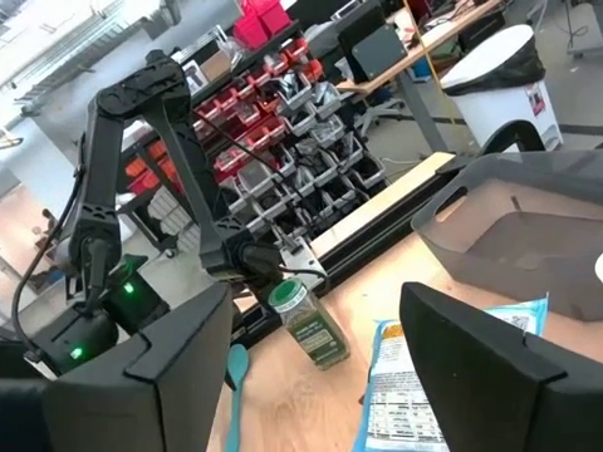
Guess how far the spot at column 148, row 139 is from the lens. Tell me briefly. 2.41m, roughly.
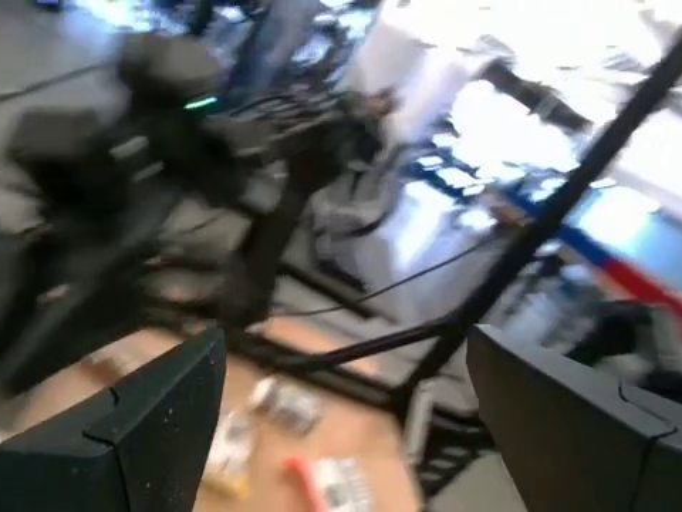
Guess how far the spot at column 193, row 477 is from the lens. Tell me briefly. 0.08m, roughly.
